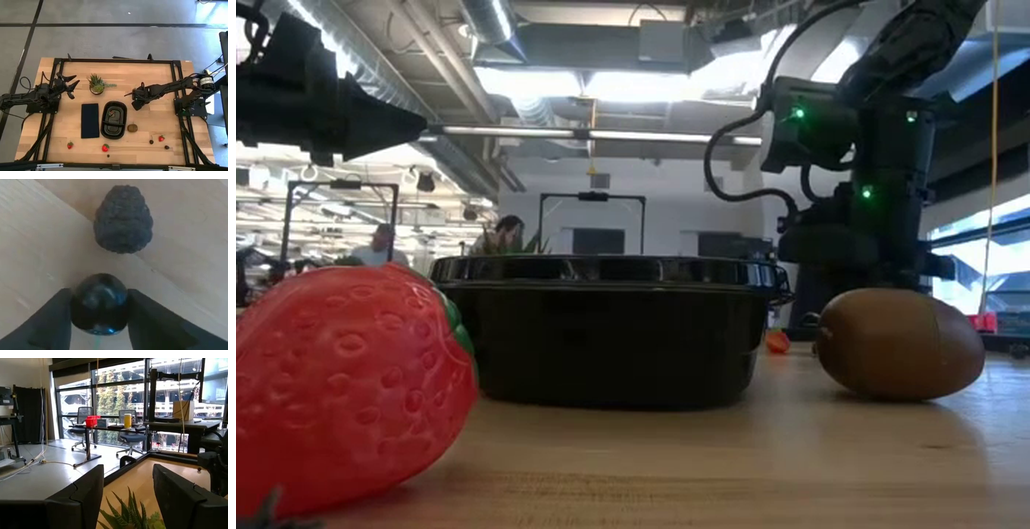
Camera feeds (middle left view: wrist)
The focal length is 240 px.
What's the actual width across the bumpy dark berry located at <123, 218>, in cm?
Around 2.2 cm across.
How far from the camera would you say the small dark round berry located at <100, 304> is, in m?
0.094 m.
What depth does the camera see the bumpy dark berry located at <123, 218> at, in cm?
Close to 8.7 cm.
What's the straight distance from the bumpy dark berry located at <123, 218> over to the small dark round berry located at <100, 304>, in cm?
My estimate is 3.4 cm.
